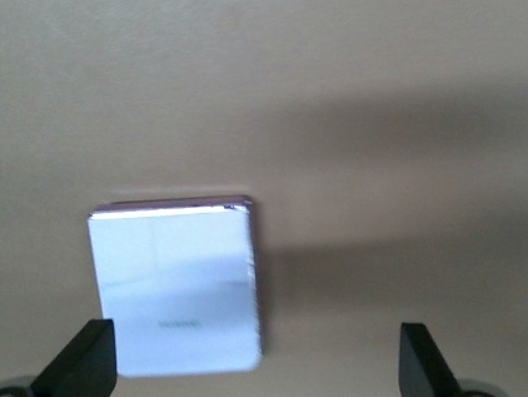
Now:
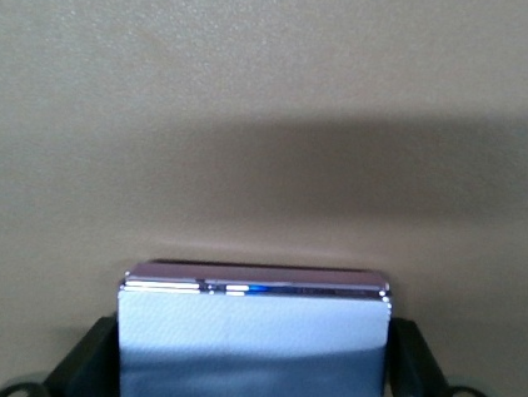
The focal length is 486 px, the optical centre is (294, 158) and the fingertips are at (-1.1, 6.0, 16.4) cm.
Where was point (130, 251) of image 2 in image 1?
[96, 199]
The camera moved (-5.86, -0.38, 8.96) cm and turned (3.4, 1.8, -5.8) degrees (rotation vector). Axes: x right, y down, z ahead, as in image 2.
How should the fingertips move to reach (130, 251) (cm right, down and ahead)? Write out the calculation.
Same point in image 1: (96, 199)
Lens distortion: small
With the camera's turn undone = (96, 199) rotated by (-3.4, -1.8, 5.8) degrees = (72, 207)
Parallax in x = 72 − 130 = -58 px
Pixels from centre = 72 − 294 = -222 px
Depth = (focal length × move right − pixels from centre × move ahead) / parallax = (486 × (-5.86) − (-222) × 8.96) / (-58) = (-2847.96 − (-1989.12)) / (-58) = -858.84 / (-58) = 14.8 cm
Right of the camera = (x − centre x) × depth / focal length = (130 − 294) × 14.8 / 486 = -5.0 cm
Down from the camera = (y − centre y) × depth / focal length = (251 − 158) × 14.8 / 486 = 2.8 cm
From the fingertips = (right, down, depth) − fingertips = (-5.0, 2.8, 14.8) − (-1.1, 6.0, 16.4) = (-3.9, -3.2, -1.6) cm
Between the fingers? no
